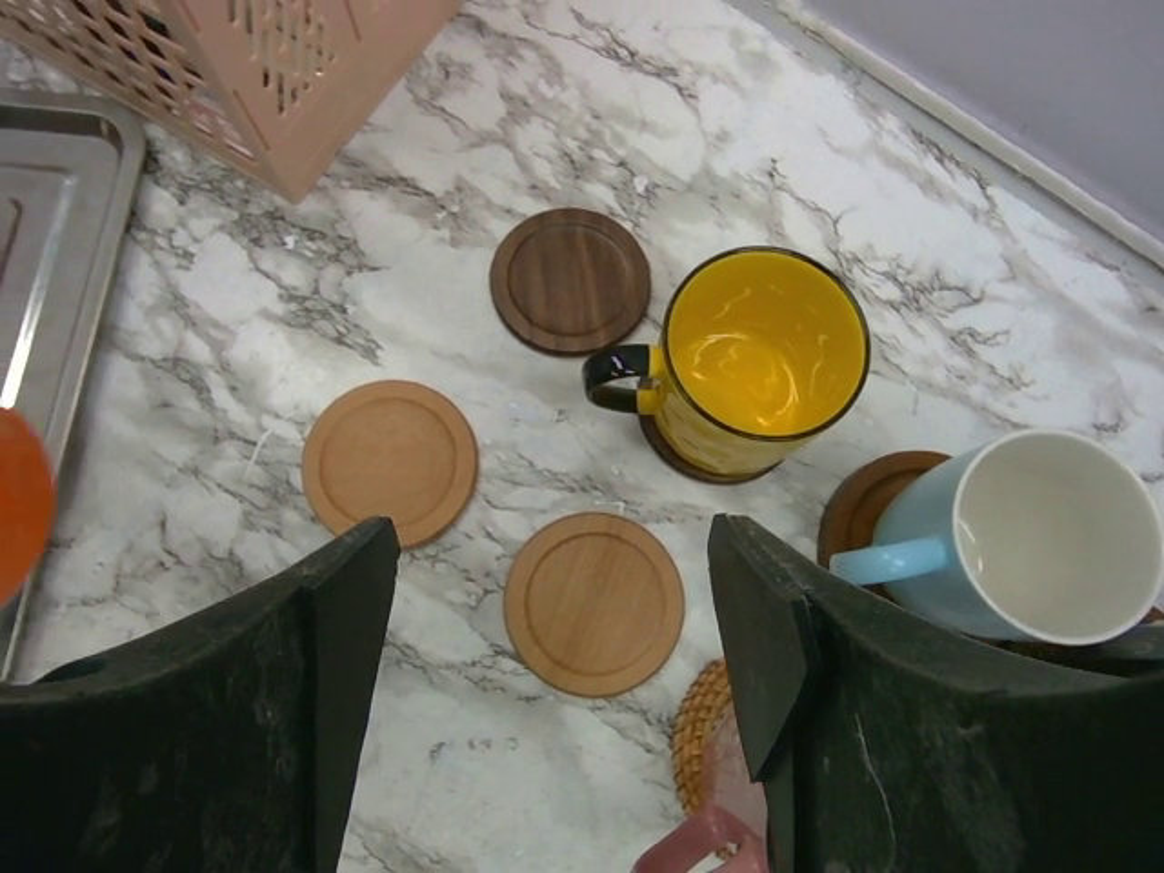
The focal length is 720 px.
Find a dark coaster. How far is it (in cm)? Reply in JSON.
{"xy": [568, 273], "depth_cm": 40.1}
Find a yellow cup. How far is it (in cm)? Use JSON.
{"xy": [757, 364], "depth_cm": 38.0}
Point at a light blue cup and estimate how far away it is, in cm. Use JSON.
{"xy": [1028, 537], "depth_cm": 32.7}
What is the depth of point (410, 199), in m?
0.415
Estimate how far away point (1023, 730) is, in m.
0.048
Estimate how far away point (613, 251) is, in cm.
40.6
